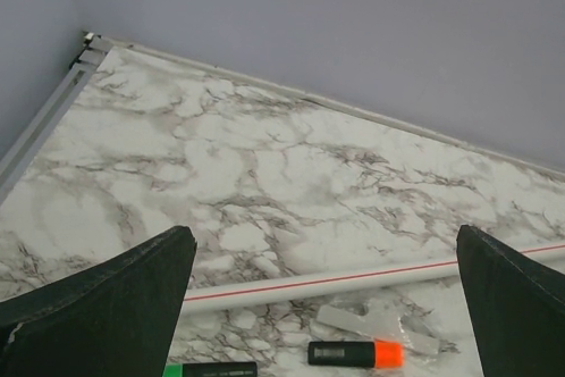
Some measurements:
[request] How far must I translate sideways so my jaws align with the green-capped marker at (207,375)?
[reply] Left by 0.129 m.
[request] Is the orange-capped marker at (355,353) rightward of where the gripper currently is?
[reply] Yep.
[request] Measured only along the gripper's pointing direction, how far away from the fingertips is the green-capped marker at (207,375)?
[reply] About 0.051 m.
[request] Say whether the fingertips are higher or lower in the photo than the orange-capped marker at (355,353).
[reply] Higher.
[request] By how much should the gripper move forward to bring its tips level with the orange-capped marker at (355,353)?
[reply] About 0.084 m.
